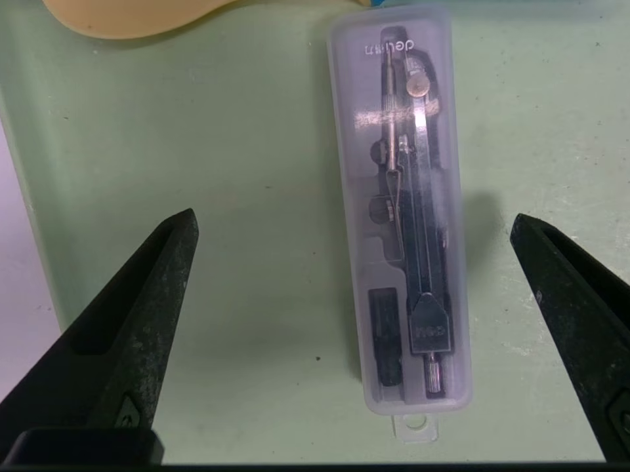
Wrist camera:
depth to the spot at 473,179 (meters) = 0.137
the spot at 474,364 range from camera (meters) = 0.147
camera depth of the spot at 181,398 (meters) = 0.163
